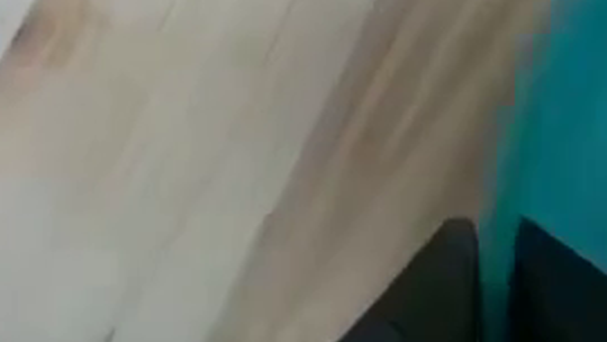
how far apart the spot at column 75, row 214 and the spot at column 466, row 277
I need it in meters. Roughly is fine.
It comes to 0.09 meters.
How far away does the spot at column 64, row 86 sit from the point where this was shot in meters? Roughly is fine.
Approximately 0.14 meters.
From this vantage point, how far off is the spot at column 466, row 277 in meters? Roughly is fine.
Approximately 0.08 meters.
